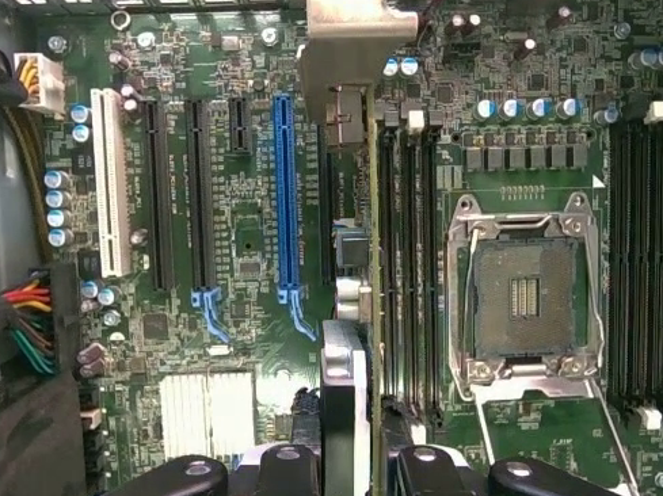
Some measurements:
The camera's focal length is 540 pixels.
So how far away from us is the gpu at (346, 386) in this picture (millimeters)? Number only.
134

Estimate the distance from the camera to the point at (240, 372). Report lengths in millimeters. Number only.
262

Along the viewing direction, how far away is the motherboard at (225, 270) (millimeters)? Number only.
259

Where along the depth axis is the point at (393, 58), counting from the camera (millimeters)? Number only.
255

what is distance of the processor socket at (525, 283) to the camera
Report lengths in millimeters. Number only.
265

